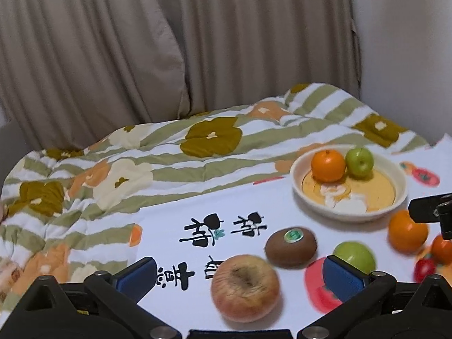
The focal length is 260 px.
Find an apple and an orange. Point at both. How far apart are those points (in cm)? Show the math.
Apple: pixel (359, 159), depth ≈ 40.3 cm
Orange: pixel (326, 163), depth ≈ 40.8 cm
Gap across the image ≈ 6.1 cm
Depth gap = 40.8 − 40.3 = 0.5 cm
Distance = √(gap across the image² + depth gap²) = √(6.1² + 0.5²) = 6.1 cm
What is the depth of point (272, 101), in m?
1.275
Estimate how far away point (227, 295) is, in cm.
23.4
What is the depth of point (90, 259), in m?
0.652
